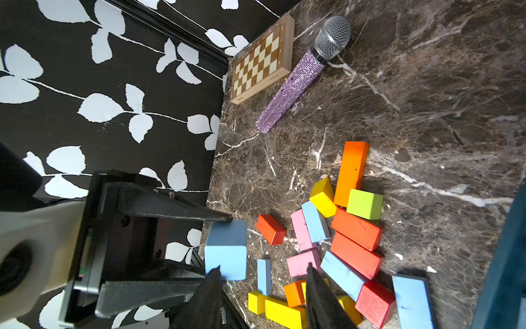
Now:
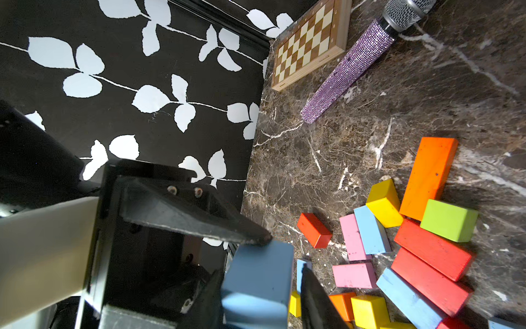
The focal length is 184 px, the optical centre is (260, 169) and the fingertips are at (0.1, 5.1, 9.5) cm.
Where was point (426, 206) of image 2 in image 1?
[349, 195]
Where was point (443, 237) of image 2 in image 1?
[362, 217]
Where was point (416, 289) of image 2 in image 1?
[347, 264]
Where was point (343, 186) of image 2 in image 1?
[293, 186]
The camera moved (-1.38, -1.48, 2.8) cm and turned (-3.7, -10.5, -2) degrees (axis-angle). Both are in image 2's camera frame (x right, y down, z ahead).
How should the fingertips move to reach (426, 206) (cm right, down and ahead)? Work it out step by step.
Match in image 1: (349, 195)
Lens distortion: small
Corrected for the turn = (349, 195) rotated by (3.7, 10.5, 2) degrees = (393, 189)
Parallax in x = 393 - 426 = -33 px
Pixels from centre = 393 - 260 = 133 px
Depth = (focal length * move right - pixels from centre * move ahead) / parallax = (184 * (-1.38) - 133 * 2.8) / (-33) = (-253.92 - 372.4) / (-33) = -626.32 / (-33) = 19.0 cm
Right of the camera: about 17.2 cm
Down from the camera: about 3.6 cm
From the fingertips = (right, down, depth) - fingertips = (17.2, 3.6, 19.0) - (0.1, 5.1, 9.5) = (17.1, -1.5, 9.5) cm
Between the fingers? no
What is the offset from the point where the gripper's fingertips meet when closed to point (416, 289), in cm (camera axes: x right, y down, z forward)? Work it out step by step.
Match in image 1: (347, 264)
Lens distortion: small
Corrected for the turn = (347, 264) rotated by (3.7, 10.5, 2) degrees = (385, 263)
Parallax in x = 385 - 416 = -31 px
Pixels from centre = 385 - 260 = 125 px
Depth = (focal length * move right - pixels from centre * move ahead) / parallax = (184 * (-1.38) - 125 * 2.8) / (-31) = (-253.92 - 350) / (-31) = -603.92 / (-31) = 19.5 cm
Right of the camera: about 16.6 cm
Down from the camera: about 11.9 cm
From the fingertips = (right, down, depth) - fingertips = (16.6, 11.9, 19.5) - (0.1, 5.1, 9.5) = (16.5, 6.8, 10.0) cm
Between the fingers? no
